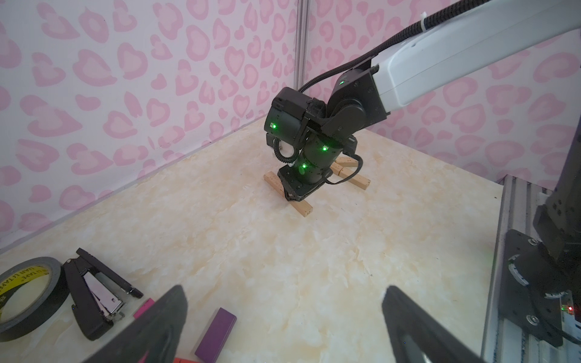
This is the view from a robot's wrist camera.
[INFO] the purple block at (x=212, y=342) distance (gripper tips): 27.1 centimetres
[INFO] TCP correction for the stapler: 28.1 centimetres left, 20.9 centimetres down
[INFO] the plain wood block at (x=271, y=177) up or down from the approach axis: down
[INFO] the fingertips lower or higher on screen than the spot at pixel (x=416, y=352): higher
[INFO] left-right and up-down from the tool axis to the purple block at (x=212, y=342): 10.0 centimetres left, 23.3 centimetres down
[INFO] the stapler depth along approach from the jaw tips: 13.1 centimetres
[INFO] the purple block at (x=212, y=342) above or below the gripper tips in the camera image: below
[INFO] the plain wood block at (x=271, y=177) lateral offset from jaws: 3.3 centimetres left
